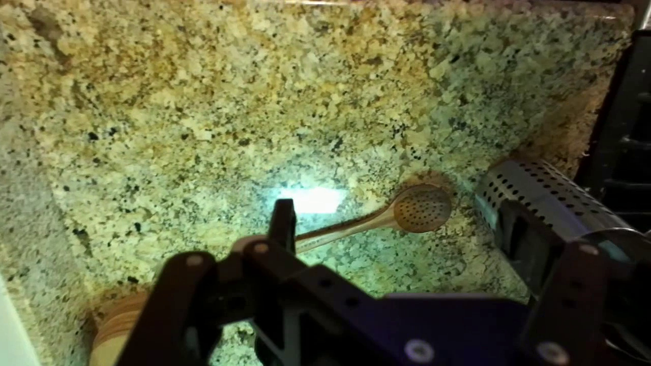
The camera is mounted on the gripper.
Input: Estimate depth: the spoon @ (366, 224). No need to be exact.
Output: Around 55cm.
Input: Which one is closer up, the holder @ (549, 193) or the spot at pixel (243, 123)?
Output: Should be the holder @ (549, 193).
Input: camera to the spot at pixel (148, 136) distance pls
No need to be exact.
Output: Depth: 50cm.
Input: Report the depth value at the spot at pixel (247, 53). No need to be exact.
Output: About 45cm from the camera.
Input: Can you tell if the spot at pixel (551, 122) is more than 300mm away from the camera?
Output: yes
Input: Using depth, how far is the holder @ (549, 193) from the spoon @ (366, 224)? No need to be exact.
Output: About 24cm, straight-line.
